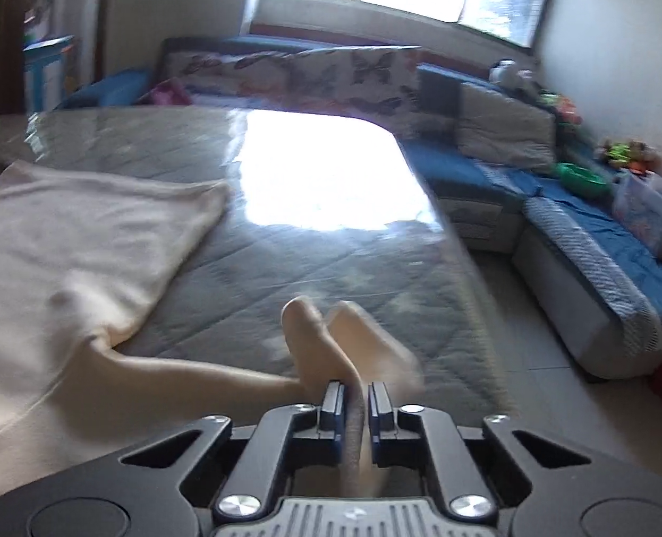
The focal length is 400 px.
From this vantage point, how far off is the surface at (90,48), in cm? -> The depth is 317.4 cm.
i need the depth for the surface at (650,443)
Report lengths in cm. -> About 92.0 cm.
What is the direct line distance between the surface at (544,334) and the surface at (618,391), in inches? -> 14.6 in or so.
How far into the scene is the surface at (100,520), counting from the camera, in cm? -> Roughly 4.6 cm.
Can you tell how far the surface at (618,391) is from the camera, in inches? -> It's 43.6 in away.
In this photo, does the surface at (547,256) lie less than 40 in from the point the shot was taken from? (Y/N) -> N
